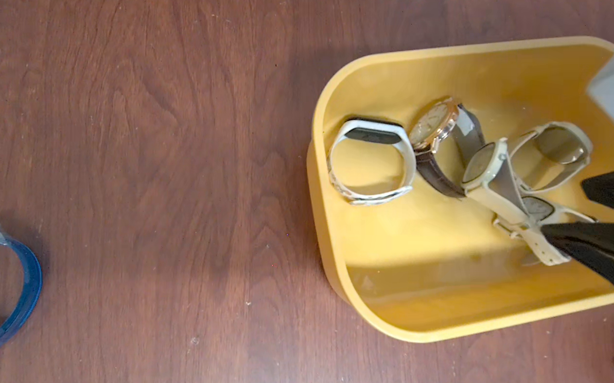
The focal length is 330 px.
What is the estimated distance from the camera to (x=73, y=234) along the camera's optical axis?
20.7 cm

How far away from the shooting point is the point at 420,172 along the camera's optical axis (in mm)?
276

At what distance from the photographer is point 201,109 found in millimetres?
248

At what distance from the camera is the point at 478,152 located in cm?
27.6

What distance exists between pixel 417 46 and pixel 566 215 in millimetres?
170

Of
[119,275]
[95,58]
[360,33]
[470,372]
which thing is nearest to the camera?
[119,275]

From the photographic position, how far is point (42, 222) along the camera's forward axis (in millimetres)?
203

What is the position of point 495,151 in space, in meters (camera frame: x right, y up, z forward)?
(0.133, 0.026, 0.260)

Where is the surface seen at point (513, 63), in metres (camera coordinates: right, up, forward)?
(0.141, 0.082, 0.258)

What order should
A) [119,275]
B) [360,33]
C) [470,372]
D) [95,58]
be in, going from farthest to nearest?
[360,33]
[470,372]
[95,58]
[119,275]

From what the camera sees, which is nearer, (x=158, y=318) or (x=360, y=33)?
(x=158, y=318)

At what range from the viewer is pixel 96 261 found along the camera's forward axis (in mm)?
207

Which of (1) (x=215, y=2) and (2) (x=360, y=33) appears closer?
(1) (x=215, y=2)

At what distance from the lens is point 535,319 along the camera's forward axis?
0.679 feet

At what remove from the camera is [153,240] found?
220 millimetres

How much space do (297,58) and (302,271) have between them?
161mm

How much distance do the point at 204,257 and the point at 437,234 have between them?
0.601 ft

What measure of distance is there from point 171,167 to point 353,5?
0.660 feet

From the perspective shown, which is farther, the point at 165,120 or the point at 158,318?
the point at 165,120

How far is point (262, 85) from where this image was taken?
0.868 feet

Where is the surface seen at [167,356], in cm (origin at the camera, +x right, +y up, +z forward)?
(-9.6, -10.7, 20.7)

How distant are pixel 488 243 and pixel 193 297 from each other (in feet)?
0.775

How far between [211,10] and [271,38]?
53mm
